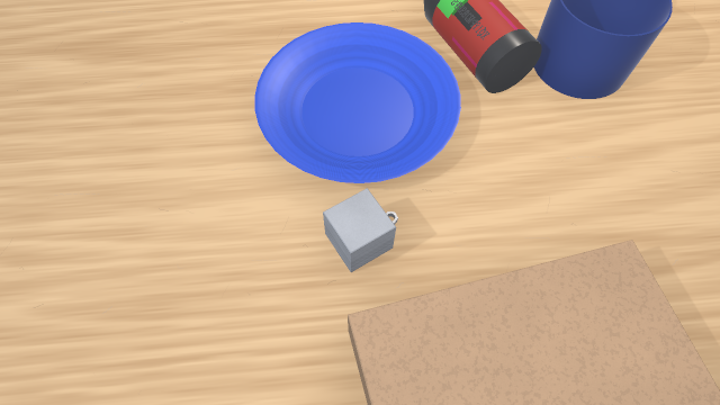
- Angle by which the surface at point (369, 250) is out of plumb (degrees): 0 deg
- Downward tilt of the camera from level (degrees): 61 deg
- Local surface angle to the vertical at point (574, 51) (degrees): 1 deg
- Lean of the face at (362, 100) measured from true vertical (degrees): 90 deg
